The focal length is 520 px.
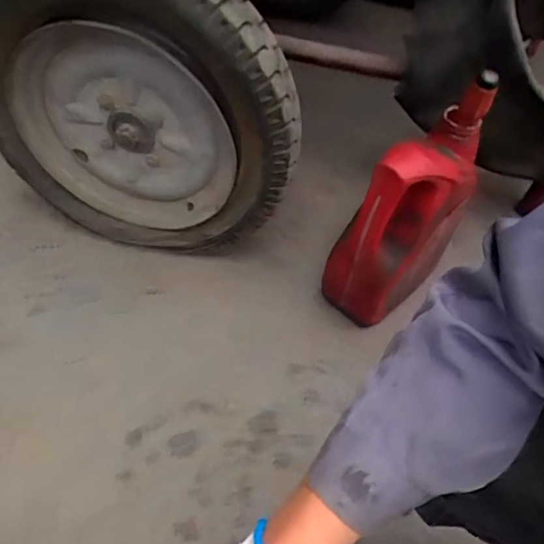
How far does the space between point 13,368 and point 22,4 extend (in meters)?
0.47

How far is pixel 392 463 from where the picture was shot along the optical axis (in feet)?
1.05

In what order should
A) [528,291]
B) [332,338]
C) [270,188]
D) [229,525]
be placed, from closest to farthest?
[528,291]
[229,525]
[270,188]
[332,338]

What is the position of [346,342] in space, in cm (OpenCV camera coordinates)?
(11.3, 10.7, 78.2)

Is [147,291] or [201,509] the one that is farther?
[147,291]

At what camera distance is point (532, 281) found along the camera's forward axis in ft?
1.05

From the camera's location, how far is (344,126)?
1.18 metres

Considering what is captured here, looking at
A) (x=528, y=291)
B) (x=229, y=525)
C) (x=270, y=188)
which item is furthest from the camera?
(x=270, y=188)

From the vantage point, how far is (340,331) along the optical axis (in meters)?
0.80

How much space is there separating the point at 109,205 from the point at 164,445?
397mm

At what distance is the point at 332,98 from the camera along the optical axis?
3.536 ft

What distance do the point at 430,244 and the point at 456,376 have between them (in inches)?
16.68

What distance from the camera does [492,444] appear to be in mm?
337

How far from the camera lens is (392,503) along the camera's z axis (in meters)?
0.32

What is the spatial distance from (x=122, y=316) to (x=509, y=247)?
59.6cm

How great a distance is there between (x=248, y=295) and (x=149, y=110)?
312 mm

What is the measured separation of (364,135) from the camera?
49.53 inches

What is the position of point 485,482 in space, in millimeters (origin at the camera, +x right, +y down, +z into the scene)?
(141, 139, 341)

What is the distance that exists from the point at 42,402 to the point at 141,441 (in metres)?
0.15

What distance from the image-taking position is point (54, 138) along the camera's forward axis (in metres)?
0.76

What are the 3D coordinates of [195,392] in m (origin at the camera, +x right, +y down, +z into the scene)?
(-0.107, 0.167, 0.717)

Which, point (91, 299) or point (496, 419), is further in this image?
point (91, 299)
